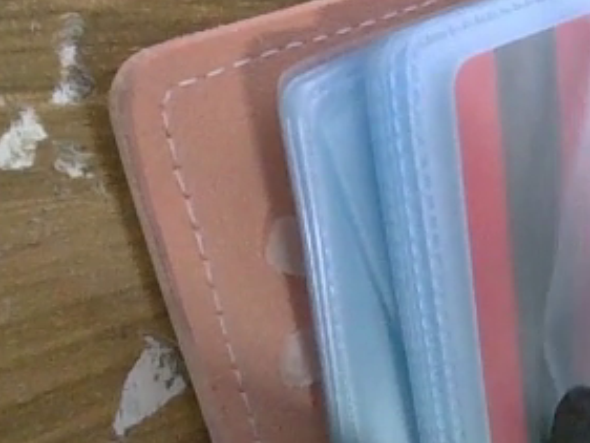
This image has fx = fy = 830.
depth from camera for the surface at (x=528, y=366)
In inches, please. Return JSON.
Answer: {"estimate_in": 3.7}
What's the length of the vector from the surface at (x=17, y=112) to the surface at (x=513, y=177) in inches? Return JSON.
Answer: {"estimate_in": 1.9}
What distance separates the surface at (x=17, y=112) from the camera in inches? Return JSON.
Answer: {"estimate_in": 2.8}
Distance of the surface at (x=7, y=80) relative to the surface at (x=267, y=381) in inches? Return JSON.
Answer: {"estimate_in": 1.5}
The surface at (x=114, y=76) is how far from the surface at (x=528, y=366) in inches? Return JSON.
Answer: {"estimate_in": 2.2}
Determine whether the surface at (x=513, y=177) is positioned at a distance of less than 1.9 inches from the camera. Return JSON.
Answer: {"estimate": false}
